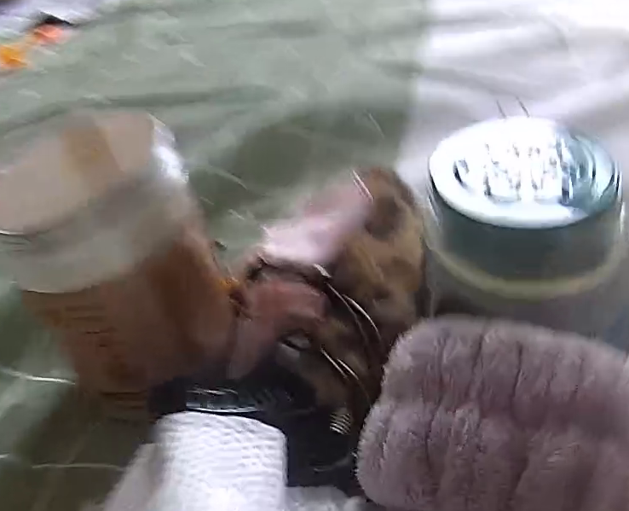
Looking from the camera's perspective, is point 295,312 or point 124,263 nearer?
point 124,263

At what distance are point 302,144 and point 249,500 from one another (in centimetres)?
26.0

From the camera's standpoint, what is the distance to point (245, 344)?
0.232 m

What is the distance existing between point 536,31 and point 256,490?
1.758 ft

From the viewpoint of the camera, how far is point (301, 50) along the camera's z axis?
0.575 meters

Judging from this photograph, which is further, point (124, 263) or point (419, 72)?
point (419, 72)

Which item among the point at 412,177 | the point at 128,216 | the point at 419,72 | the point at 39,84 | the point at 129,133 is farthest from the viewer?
the point at 39,84

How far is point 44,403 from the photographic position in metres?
0.251

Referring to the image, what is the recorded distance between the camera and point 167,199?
206mm

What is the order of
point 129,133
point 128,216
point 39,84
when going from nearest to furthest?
1. point 128,216
2. point 129,133
3. point 39,84

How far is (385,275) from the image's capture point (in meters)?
0.242

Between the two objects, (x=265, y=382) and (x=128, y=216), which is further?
(x=265, y=382)

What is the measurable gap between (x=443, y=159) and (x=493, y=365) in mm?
84

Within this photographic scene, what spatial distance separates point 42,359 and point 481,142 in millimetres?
213

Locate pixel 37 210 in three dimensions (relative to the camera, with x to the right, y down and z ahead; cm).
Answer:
(-8.8, -1.7, 19.2)

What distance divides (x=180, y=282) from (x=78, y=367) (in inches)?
2.19

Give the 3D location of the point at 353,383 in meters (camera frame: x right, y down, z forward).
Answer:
(0.013, 0.042, 0.209)

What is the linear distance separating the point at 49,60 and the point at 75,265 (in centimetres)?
66.7

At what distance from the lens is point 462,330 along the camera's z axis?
17.5 centimetres

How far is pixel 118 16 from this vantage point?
0.859 m

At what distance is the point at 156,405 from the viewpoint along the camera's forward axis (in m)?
0.224

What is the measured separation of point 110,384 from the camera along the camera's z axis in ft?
0.751

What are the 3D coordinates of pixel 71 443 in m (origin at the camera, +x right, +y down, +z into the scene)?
(-0.096, 0.072, 0.229)
